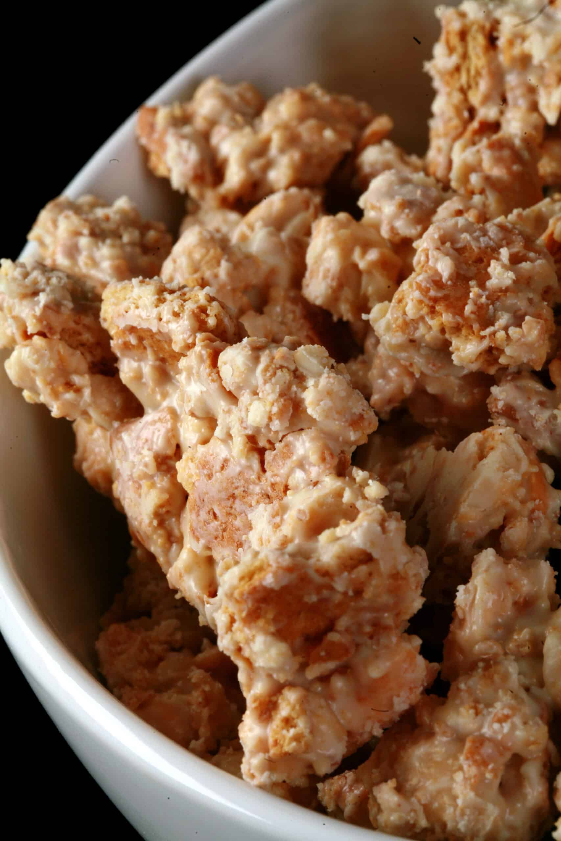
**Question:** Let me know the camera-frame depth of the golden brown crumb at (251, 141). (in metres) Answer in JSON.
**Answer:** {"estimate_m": 0.288}

